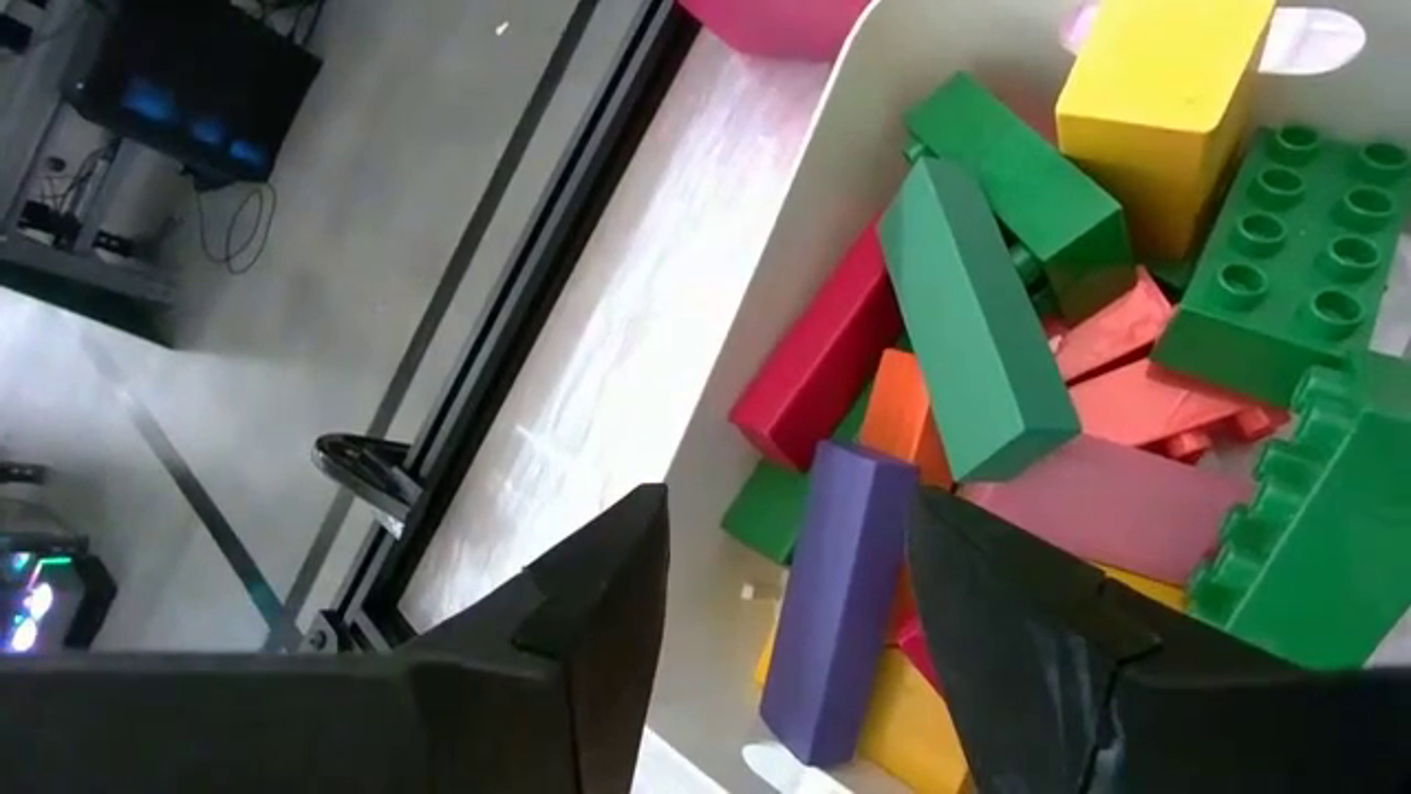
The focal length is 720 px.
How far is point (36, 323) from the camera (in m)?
3.10
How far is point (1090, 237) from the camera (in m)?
0.15
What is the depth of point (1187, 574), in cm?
15.8
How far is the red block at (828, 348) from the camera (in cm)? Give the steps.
Physical span ~ 2.5 cm
Edges: (793, 324), (868, 376)
Span in pixels = sqrt((868 - 793)**2 + (376 - 324)**2) = 91 px
Depth = focal length * physical span / span in pixels = 720 * 2.5 / 91 = 19.8 cm
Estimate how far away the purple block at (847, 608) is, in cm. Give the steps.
Physical span ~ 2.5 cm
Edges: (786, 595), (887, 617)
Span in pixels = sqrt((887 - 786)**2 + (617 - 595)**2) = 103 px
Depth = focal length * physical span / span in pixels = 720 * 2.5 / 103 = 17.5 cm
